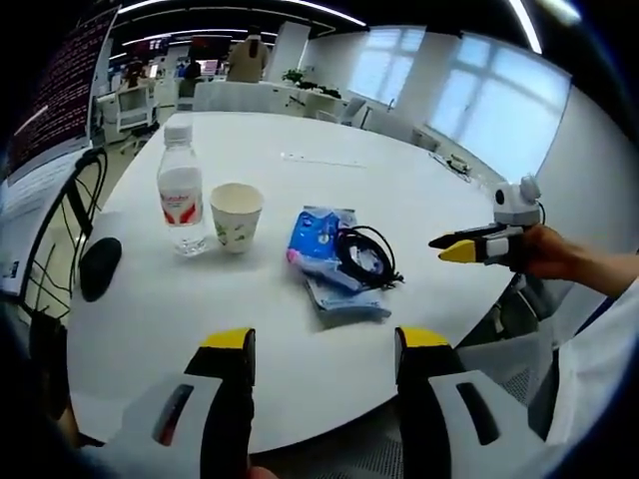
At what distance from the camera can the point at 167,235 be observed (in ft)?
0.843

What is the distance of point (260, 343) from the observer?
201mm

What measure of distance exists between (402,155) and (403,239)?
0.792 meters

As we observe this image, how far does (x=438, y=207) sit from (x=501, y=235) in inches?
18.65

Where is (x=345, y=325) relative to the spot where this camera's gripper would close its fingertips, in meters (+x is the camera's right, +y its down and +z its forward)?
(0.028, 0.060, 0.124)

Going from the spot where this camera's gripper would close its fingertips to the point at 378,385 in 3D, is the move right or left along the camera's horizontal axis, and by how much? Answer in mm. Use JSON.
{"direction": "right", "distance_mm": 64}

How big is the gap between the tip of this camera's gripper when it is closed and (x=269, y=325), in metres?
0.125

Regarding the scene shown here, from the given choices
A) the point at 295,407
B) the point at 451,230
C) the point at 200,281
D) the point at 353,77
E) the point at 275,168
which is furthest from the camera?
the point at 353,77

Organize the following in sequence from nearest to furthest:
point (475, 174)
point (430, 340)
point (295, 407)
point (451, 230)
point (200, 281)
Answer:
point (430, 340)
point (295, 407)
point (200, 281)
point (451, 230)
point (475, 174)

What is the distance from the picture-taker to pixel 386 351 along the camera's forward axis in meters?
0.233

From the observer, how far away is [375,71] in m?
2.986

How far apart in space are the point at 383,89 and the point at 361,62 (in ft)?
3.504

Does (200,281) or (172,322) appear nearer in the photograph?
(172,322)

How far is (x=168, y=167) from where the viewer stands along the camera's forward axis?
16.1 cm

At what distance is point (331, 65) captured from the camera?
3.915 metres

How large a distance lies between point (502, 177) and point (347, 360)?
2654 mm

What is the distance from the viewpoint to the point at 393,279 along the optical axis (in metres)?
0.310

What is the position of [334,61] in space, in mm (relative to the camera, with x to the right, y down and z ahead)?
(219, -4303, 3804)

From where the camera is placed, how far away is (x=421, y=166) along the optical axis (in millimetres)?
998

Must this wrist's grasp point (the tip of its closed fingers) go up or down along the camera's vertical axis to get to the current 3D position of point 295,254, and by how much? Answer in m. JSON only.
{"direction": "up", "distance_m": 0.029}

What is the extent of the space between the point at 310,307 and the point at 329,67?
571.5cm

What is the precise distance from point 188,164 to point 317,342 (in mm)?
241

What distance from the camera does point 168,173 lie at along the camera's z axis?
0.534ft

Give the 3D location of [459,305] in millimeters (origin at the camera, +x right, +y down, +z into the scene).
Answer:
(254, 129, 328)

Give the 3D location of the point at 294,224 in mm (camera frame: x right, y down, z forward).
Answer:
(-55, -24, 360)

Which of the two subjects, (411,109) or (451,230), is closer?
(451,230)

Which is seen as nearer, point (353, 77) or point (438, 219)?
point (438, 219)
